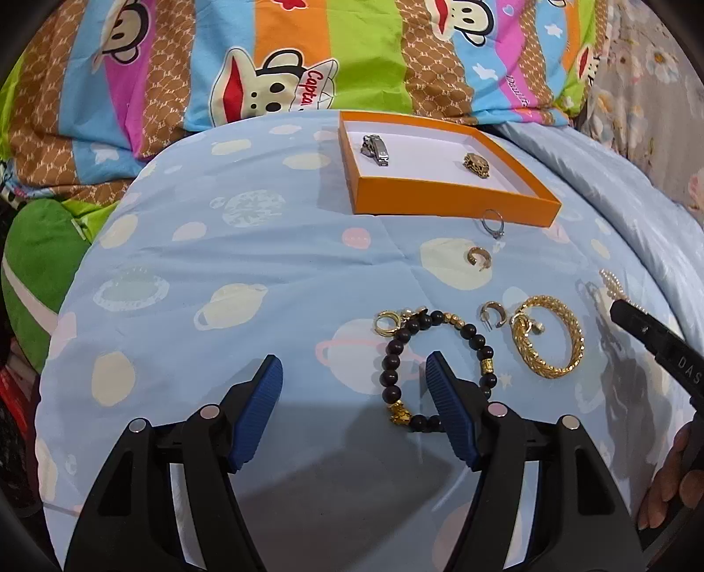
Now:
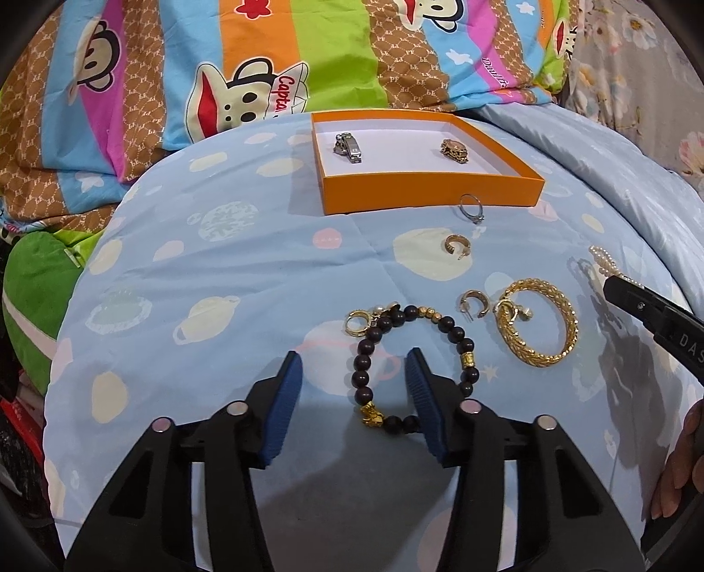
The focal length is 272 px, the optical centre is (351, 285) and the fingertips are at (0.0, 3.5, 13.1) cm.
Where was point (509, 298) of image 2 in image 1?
[524, 312]
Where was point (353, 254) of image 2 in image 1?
[381, 255]
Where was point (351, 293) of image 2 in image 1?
[379, 294]
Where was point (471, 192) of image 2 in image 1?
[494, 207]
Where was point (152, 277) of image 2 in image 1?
[170, 257]
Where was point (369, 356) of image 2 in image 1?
[398, 356]
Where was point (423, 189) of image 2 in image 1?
[448, 199]
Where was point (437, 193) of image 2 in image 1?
[461, 205]
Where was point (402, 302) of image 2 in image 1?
[429, 307]
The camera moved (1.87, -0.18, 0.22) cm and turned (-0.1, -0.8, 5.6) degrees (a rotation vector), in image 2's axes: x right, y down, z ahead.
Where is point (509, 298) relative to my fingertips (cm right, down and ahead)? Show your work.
Match in image 1: (524, 312)
Lens distortion: too large to triangulate
Depth ≈ 14.0 cm
Right of the camera ≈ 9.2 cm
Down from the camera ≈ 0.8 cm
From the fingertips = (right, down, depth) − fingertips = (9.2, 0.8, 14.0) − (0.0, 3.5, 13.1) = (9.2, -2.7, 0.9) cm
If I closed now, would that point be between the fingertips? no
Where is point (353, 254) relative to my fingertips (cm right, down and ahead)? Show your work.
Match in image 1: (381, 255)
Lens distortion: small
With the camera's turn undone = (381, 255) rotated by (0.1, 0.8, -5.6) degrees = (382, 251)
Parallax in x = 382 − 353 = 29 px
Pixels from centre = 382 − 351 = 31 px
Depth = (focal length × move right − pixels from centre × move ahead) / parallax = (272 × 1.87 − 31 × 0.22) / 29 = (508.64 − 6.82) / 29 = 501.82 / 29 = 17.3 cm
Right of the camera = (x − centre x) × depth / focal length = (353 − 351) × 17.3 / 272 = 0.1 cm
Down from the camera = (y − centre y) × depth / focal length = (254 − 285) × 17.3 / 272 = -2.0 cm
From the fingertips = (right, down, depth) − fingertips = (0.1, -2.0, 17.3) − (0.0, 3.5, 13.1) = (0.1, -5.5, 4.2) cm
If I closed now, would that point be between the fingertips? no
